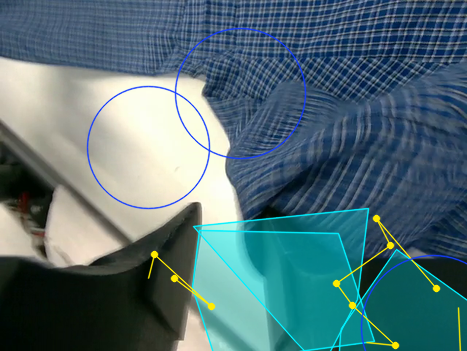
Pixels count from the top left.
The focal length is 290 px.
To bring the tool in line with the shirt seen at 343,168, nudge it right.
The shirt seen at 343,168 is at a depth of thirteen centimetres.
